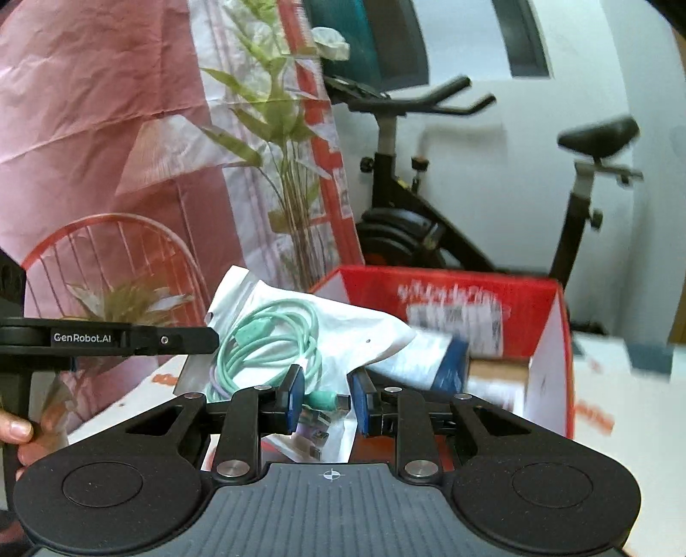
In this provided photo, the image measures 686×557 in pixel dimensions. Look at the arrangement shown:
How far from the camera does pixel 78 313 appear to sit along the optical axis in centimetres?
39.5

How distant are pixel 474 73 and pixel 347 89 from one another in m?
0.565

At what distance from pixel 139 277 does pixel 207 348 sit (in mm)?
372

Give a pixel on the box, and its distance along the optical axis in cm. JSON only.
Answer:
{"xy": [553, 343], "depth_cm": 26.2}

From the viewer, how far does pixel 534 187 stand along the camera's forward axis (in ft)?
2.843

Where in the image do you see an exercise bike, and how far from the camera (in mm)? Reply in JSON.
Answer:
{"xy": [429, 214], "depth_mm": 893}

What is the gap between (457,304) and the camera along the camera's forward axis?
1.243ft

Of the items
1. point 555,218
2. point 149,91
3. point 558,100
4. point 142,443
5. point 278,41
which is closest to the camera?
point 142,443

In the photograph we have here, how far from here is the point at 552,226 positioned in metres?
0.879

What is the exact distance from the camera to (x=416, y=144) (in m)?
1.064

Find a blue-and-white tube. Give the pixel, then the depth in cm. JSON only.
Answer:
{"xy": [429, 364], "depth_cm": 35.6}

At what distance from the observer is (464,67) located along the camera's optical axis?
88.9cm

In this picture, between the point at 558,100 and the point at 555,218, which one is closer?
the point at 558,100

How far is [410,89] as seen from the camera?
1013 mm

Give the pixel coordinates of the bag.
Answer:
(300, 339)

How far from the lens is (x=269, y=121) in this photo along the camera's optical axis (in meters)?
0.638

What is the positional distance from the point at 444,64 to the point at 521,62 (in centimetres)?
30.9

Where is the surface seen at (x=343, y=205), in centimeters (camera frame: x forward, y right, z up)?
(87.6, 3.7, 26.1)

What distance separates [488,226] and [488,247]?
3.15 inches

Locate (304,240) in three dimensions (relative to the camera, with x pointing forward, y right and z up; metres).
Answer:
(0.787, -0.064, 0.146)

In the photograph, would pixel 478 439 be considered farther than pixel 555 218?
No
